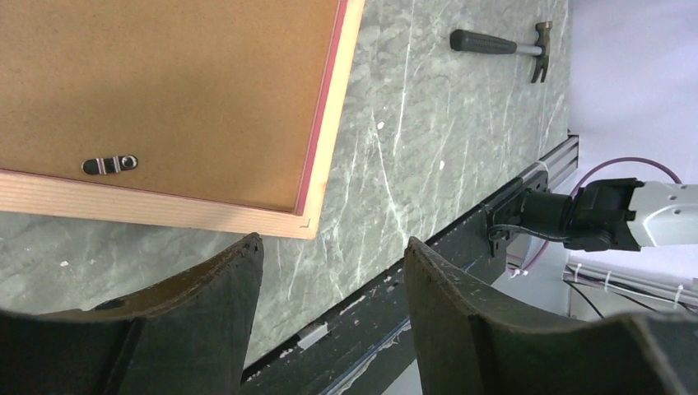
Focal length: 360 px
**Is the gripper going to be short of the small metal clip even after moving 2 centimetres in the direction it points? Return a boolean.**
True

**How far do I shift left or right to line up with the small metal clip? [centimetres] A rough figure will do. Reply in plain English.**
It comes to 11 centimetres to the left.

